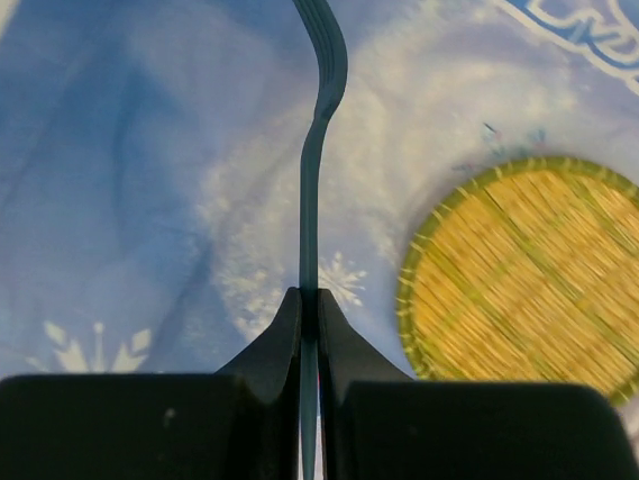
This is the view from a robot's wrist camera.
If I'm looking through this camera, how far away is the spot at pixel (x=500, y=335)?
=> That's 28.8 centimeters.
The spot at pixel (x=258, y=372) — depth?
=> 8.1 centimeters.
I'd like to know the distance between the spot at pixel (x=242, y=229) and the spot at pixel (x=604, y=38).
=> Approximately 25.3 centimeters.
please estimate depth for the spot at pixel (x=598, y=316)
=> Its depth is about 28.2 centimeters.
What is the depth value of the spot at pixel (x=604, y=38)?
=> Looks like 26.8 centimeters.
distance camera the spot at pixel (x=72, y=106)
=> Looks like 28.4 centimeters.
